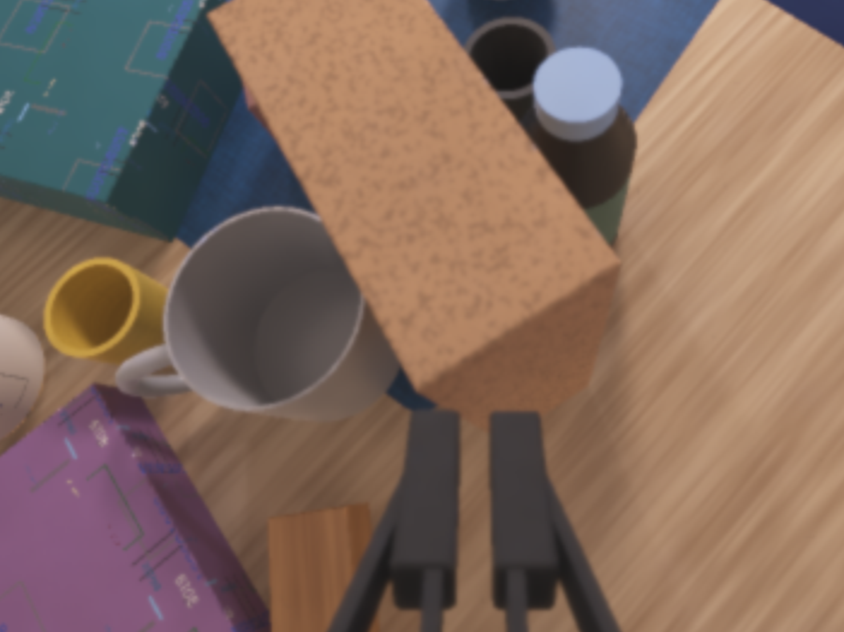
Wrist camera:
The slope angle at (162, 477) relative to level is 89°.
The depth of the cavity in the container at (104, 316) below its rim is 5.7 cm.
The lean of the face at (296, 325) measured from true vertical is 90°.
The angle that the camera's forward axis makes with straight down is 18°.
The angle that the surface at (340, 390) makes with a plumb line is 1°.
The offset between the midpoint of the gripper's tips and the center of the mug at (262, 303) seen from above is 12.1 cm.
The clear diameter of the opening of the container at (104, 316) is 4.2 cm.
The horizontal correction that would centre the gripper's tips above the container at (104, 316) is 21.4 cm.
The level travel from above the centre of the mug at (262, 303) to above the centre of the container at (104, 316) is 9.8 cm.
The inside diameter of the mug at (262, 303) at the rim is 8.4 cm.
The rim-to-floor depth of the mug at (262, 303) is 7.7 cm.
